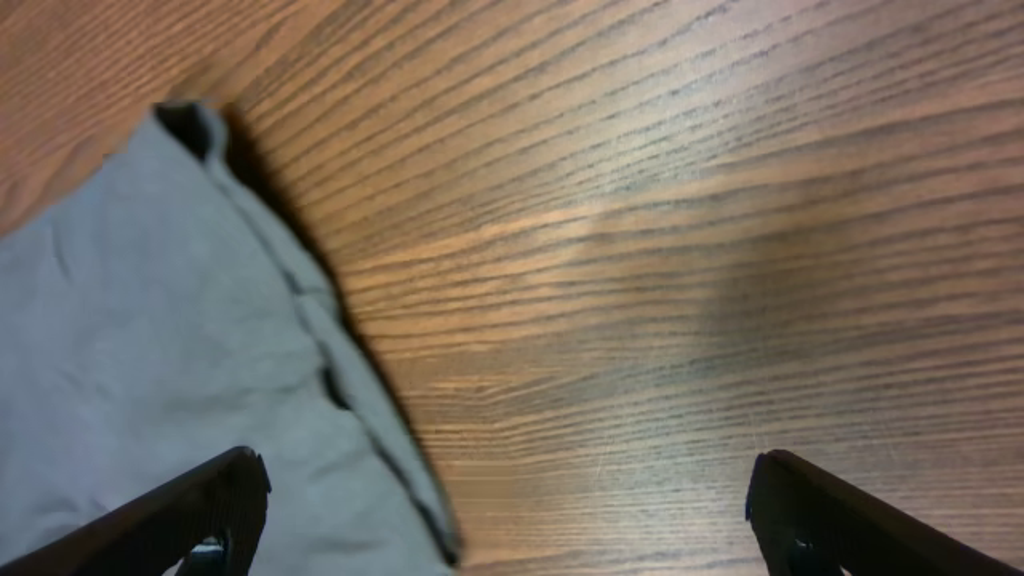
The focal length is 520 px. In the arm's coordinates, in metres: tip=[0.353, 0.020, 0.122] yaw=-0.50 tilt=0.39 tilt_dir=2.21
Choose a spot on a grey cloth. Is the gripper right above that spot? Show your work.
Grey cloth: pixel (176, 343)
Spot straight below the gripper: (622, 290)
Error right in the image ≈ -0.270 m
Error up in the image ≈ -0.061 m
Image right, in the arm's axes = (cos(yaw), sin(yaw)) = (cos(-0.50), sin(-0.50)) = (0.878, -0.479)
Image up, in the arm's axes = (-sin(yaw), cos(yaw)) = (0.479, 0.878)
Move = error right · image right + error up · image up = -0.270 · (0.878, -0.479) + (-0.061) · (0.479, 0.878) = (-0.266, 0.076) m
Goal = tip + move = (0.353, 0.020) + (-0.266, 0.076) = (0.087, 0.096) m
Length of the move = √((-0.266)² + 0.076²) = 0.277 m
Lined up (within 0.02 m)? 0.277 ≥ 0.02, so no
